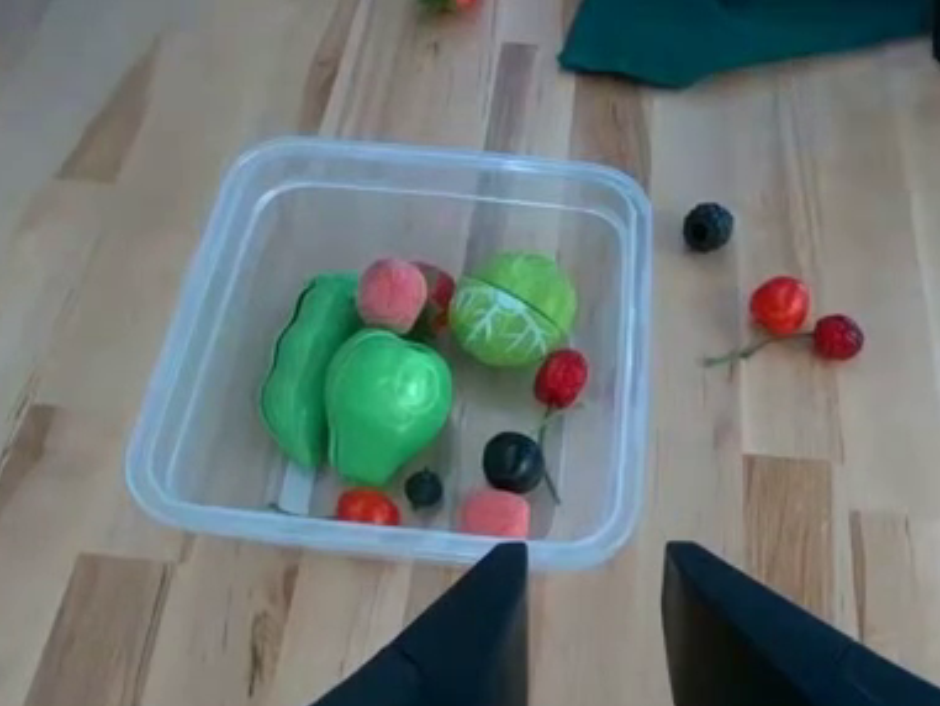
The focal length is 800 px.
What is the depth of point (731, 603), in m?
0.08
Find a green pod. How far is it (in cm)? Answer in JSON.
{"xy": [326, 322], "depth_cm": 34.0}
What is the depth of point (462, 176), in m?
0.39
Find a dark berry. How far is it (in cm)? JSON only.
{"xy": [709, 223], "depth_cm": 38.1}
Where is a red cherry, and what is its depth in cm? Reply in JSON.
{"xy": [561, 373], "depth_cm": 33.7}
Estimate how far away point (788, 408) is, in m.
0.36
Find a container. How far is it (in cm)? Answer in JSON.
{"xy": [331, 203], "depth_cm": 39.9}
